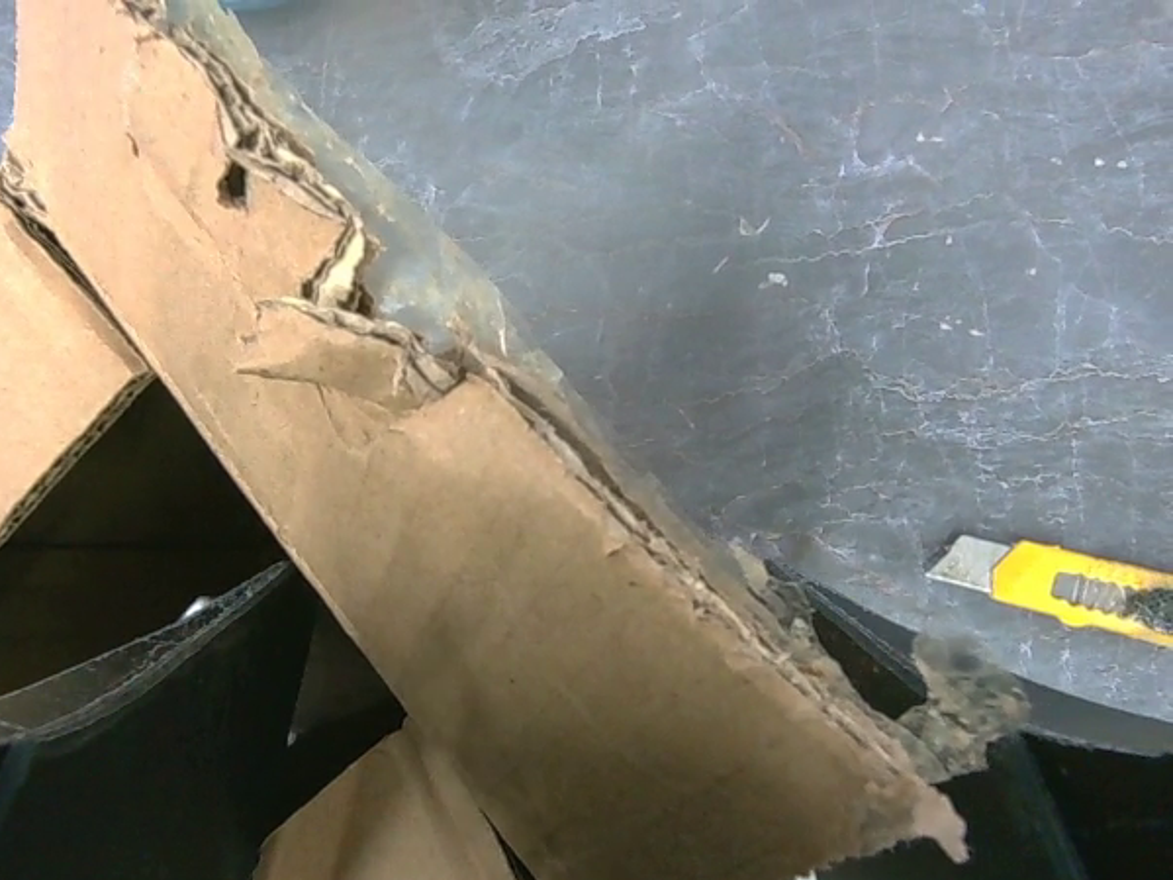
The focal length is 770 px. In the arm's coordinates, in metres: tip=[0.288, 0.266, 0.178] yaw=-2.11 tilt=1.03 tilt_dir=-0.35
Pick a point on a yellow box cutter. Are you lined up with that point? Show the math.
Yellow box cutter: at (1079, 588)
Spot straight below the gripper: (533, 579)
Error right in the picture: about 0.143 m
Error up in the picture: about -0.004 m
Picture right, in the arm's axes = (cos(yaw), sin(yaw)) = (cos(-2.11), sin(-2.11)) = (-0.513, -0.858)
Picture up, in the arm's axes = (-sin(yaw), cos(yaw)) = (0.858, -0.513)
Move = error right * picture right + error up * picture up = 0.143 * (-0.513, -0.858) + (-0.004) * (0.858, -0.513) = (-0.077, -0.121) m
Goal = tip + move = (0.288, 0.266) + (-0.077, -0.121) = (0.211, 0.145) m
Distance to move = sqrt((-0.077)^2 + (-0.121)^2) = 0.143 m
Lined up (within 0.02 m)? 0.143 >= 0.02, so no
